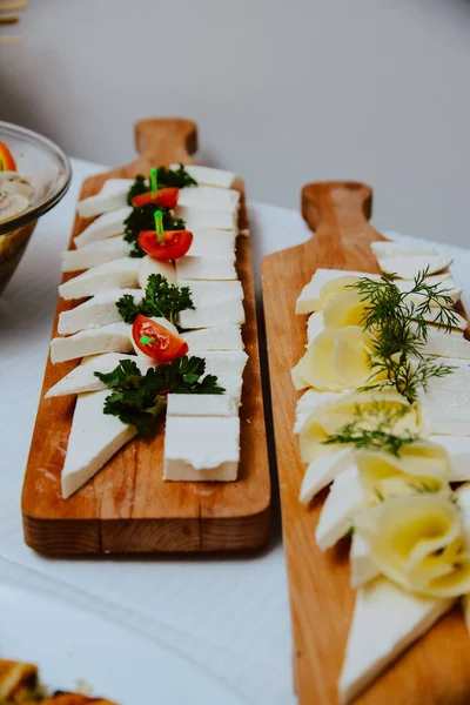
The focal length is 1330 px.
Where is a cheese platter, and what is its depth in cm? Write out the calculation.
Pixel: (152, 366)
Endpoints: (134, 552), (169, 119)
Size in pixels = √((169 - 134)² + (552 - 119)²) = 434 px
Physical size ≈ 28.3 cm
Distance = focal length × physical size / size in pixels = 1330 × 28.3 / 434 = 86.7 cm
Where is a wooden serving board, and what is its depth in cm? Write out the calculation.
Pixel: (138, 465)
Endpoints: (138, 550), (183, 120)
Size in pixels = √((183 - 138)² + (550 - 120)²) = 432 px
Physical size ≈ 25.9 cm
Distance = focal length × physical size / size in pixels = 1330 × 25.9 / 432 = 79.7 cm
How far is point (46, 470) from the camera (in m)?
0.824
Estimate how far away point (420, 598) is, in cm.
71.0
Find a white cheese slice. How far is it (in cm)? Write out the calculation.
Pixel: (92, 441)
Endpoints: (66, 498), (108, 390)
Size in pixels = √((108 - 66)² + (498 - 390)²) = 116 px
Physical size ≈ 7.2 cm
Distance = focal length × physical size / size in pixels = 1330 × 7.2 / 116 = 82.6 cm
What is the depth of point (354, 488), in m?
0.749
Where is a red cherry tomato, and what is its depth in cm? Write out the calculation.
Pixel: (158, 340)
Endpoints: (133, 326), (182, 355)
Size in pixels = √((182 - 133)² + (355 - 326)²) = 57 px
Physical size ≈ 3.8 cm
Distance = focal length × physical size / size in pixels = 1330 × 3.8 / 57 = 88.7 cm
